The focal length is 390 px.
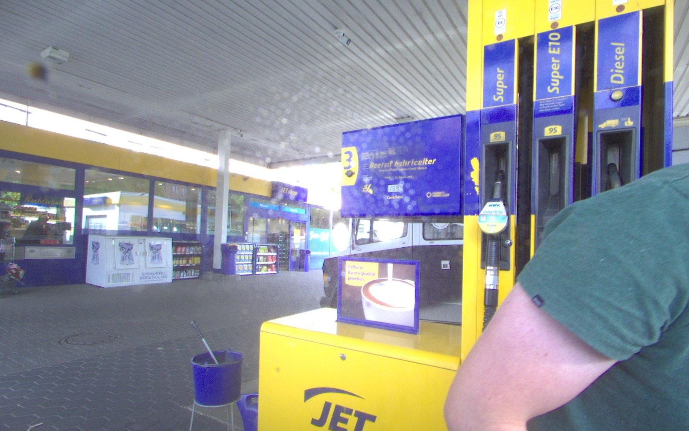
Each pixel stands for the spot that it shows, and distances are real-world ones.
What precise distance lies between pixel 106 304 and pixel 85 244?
309cm

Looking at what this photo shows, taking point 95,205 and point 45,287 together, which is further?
point 95,205

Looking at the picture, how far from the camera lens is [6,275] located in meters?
7.44

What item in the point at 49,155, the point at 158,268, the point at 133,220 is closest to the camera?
the point at 49,155

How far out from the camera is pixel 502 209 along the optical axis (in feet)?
3.74

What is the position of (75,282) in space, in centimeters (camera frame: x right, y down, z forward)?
(-666, 158, 941)

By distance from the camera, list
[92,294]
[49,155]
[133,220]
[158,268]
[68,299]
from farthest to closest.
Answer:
[133,220] → [158,268] → [49,155] → [92,294] → [68,299]

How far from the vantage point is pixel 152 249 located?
10.2 m

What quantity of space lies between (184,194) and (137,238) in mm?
5673

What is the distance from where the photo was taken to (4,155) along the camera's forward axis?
830 centimetres

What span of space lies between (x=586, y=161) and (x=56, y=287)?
1068 cm

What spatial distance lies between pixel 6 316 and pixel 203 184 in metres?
7.09

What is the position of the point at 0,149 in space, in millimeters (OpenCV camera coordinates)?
(-7392, -1359, 8224)

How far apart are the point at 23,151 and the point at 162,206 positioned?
796 cm

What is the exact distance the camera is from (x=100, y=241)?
9.34 m

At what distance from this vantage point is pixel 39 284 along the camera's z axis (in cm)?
878

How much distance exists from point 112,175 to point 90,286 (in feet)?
11.5

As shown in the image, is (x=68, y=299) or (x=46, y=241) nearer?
(x=68, y=299)

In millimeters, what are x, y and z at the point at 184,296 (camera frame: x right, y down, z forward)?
(-3759, 1809, 8958)

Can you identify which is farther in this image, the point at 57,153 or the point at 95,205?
the point at 95,205

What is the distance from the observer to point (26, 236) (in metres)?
9.99

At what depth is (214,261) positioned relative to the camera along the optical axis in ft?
40.9

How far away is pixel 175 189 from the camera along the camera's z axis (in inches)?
547
